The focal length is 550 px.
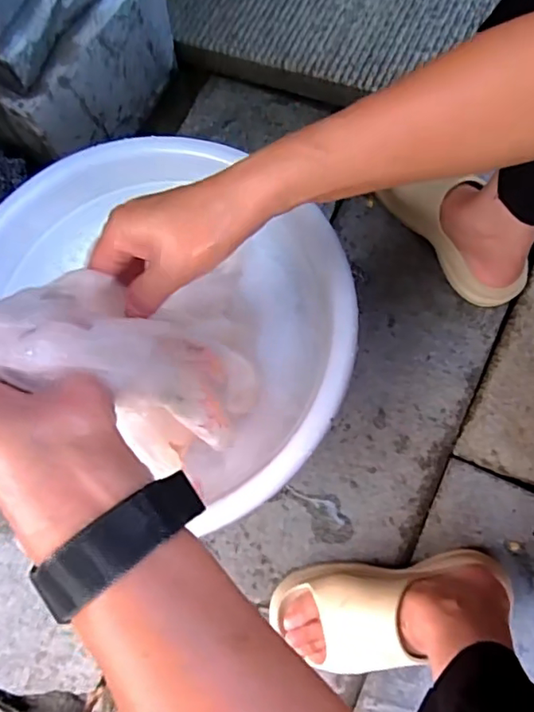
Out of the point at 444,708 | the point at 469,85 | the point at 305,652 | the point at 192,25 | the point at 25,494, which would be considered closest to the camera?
the point at 25,494

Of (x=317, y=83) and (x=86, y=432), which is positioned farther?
(x=317, y=83)

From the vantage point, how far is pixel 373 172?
12.32 inches

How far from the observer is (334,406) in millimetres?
469

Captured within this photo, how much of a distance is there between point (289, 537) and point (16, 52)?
55.0cm

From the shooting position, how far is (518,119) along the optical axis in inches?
11.51

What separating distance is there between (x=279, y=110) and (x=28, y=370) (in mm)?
583

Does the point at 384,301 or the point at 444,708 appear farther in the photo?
the point at 384,301

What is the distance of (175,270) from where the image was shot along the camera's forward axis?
1.072 ft

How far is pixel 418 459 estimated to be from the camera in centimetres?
62.5

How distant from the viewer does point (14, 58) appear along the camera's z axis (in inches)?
19.85

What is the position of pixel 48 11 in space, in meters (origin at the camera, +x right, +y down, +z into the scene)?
(-0.200, -0.323, 0.514)

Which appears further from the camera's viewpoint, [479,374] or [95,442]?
[479,374]

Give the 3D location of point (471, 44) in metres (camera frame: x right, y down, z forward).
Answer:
(0.115, -0.174, 0.288)

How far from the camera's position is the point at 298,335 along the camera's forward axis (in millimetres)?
579

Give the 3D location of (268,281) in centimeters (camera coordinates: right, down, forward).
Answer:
(0.6, -8.6, 61.7)

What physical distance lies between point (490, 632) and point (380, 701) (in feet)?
0.671

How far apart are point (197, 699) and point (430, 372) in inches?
19.81

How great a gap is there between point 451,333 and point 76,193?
1.471 feet

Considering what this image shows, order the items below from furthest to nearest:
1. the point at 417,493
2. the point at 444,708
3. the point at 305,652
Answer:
the point at 417,493 > the point at 305,652 > the point at 444,708

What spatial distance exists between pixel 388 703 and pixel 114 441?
50.4cm

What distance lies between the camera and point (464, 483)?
2.021 feet

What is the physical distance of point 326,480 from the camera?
624 mm
